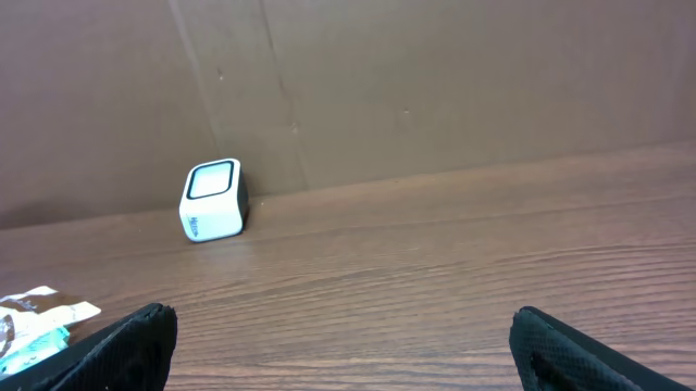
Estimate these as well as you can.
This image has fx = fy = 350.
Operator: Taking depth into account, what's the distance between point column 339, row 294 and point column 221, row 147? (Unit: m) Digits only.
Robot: 0.393
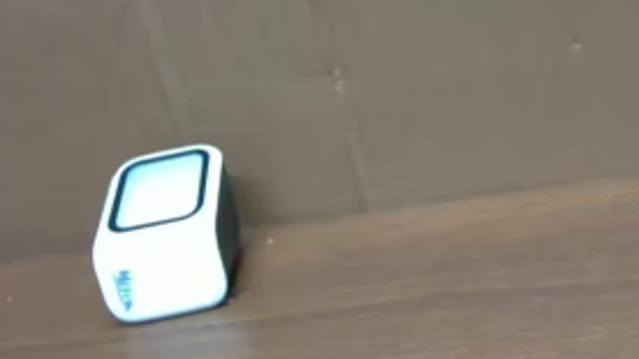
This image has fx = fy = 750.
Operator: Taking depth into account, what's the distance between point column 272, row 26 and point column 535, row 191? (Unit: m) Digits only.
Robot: 0.253
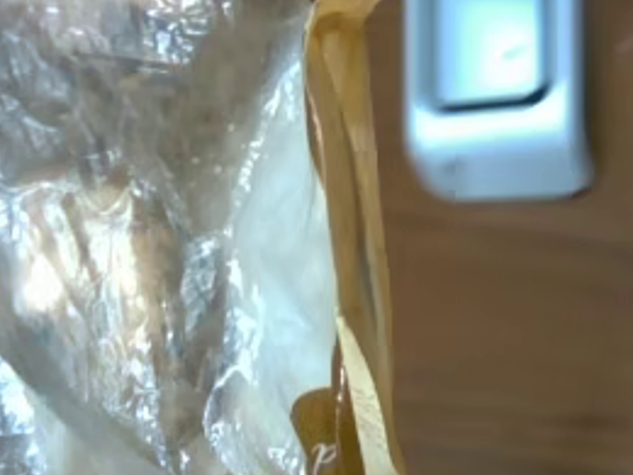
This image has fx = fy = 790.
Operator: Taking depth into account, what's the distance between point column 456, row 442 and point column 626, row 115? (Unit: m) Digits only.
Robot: 0.205
